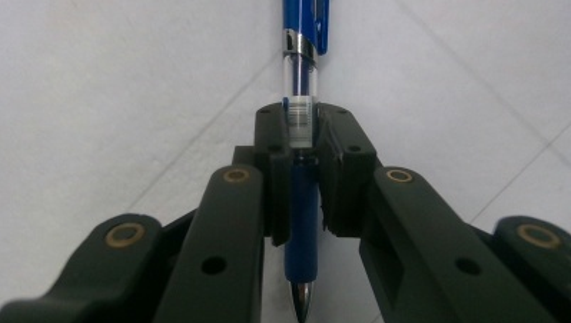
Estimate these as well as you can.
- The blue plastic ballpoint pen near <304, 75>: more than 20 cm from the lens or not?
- no
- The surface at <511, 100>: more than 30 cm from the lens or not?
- no
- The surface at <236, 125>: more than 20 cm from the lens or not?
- no
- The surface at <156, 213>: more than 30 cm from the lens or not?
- no
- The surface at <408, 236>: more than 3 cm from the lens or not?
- yes
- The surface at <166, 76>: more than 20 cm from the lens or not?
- no
